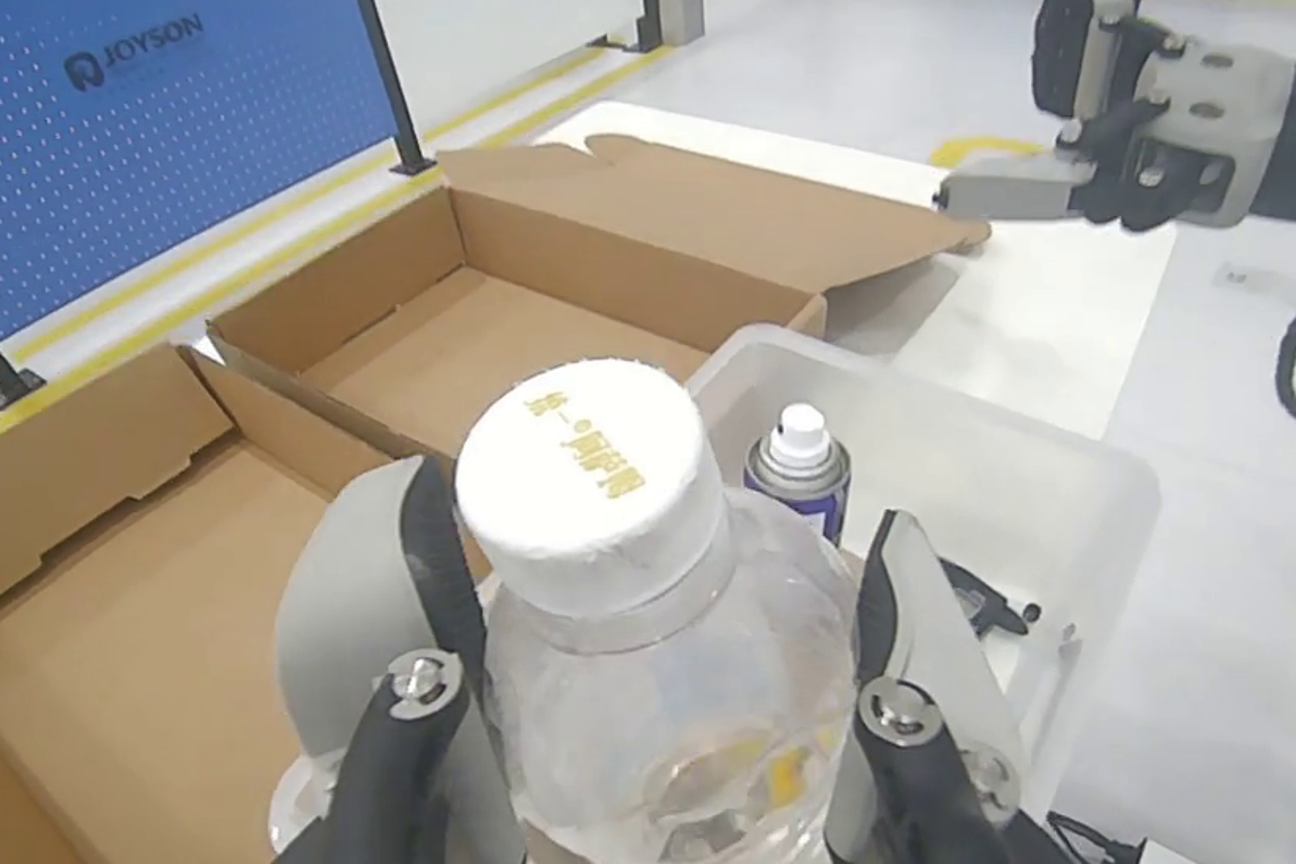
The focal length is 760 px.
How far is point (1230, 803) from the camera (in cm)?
97.8
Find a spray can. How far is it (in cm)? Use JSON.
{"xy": [800, 467], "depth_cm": 29.8}
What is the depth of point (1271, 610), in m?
1.18
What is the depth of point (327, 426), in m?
0.39
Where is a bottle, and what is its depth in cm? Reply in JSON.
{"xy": [667, 692], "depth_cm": 10.9}
